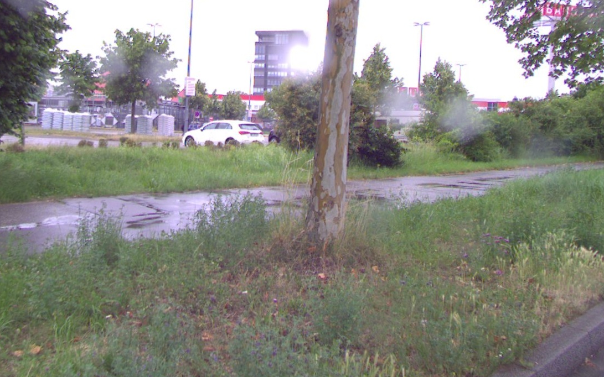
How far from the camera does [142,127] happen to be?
37483 millimetres

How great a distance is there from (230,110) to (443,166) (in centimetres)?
6100

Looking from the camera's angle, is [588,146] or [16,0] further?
[588,146]

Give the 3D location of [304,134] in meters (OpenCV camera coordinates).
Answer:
(0.05, -1.71, 18.11)

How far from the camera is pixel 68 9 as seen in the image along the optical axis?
17.3 meters

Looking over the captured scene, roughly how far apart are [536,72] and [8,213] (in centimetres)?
1669

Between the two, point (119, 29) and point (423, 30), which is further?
point (423, 30)

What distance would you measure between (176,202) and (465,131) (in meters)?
17.3

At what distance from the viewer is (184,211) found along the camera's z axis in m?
8.68

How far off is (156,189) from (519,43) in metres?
13.4

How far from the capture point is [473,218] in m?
9.16

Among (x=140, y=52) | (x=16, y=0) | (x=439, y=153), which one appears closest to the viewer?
(x=16, y=0)

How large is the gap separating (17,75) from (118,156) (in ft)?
18.1

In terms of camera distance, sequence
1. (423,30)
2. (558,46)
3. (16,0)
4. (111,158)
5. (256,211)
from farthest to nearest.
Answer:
(423,30) → (558,46) → (111,158) → (16,0) → (256,211)

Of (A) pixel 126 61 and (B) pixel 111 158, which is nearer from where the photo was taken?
(B) pixel 111 158

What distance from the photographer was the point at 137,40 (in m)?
35.2

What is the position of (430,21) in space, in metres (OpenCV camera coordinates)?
(13.46, -17.09, 59.93)

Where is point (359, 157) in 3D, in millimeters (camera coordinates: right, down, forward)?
(1807, -1002, 18692)

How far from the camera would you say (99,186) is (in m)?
10.3

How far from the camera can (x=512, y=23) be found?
17714 millimetres

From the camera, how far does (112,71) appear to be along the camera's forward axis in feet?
114

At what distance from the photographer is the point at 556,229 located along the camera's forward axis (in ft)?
24.7

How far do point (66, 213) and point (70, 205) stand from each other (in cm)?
54
